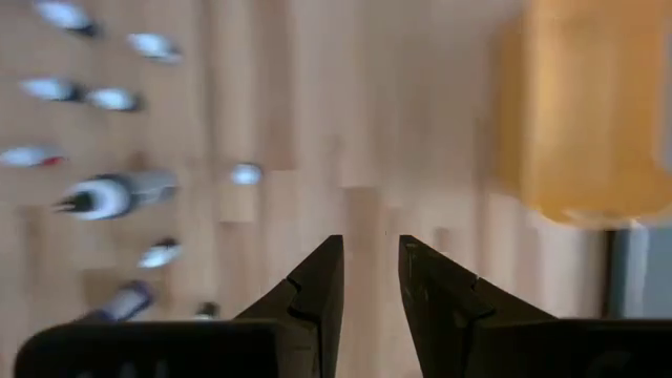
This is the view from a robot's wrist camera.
How far the fingers are from the small white-capped bottle seen at (112, 99), in centimeters? Answer: 28.1 centimetres
What's the approach-axis offset to the tiny white-capped bottle seen at (152, 45) from the fingertips, in centimeters? Answer: 20.5 centimetres
Horizontal and vertical move so the jaws point at the tiny white-capped bottle seen at (152, 45), in centimeters? Answer: left by 16.6 centimetres; up by 7.0 centimetres
What's the left-right, up-down, front-back correction to get the jaws on the yellow bin seen at (584, 51), in centimeters? Answer: right by 22.6 centimetres; up by 6.7 centimetres; forward by 26.0 centimetres
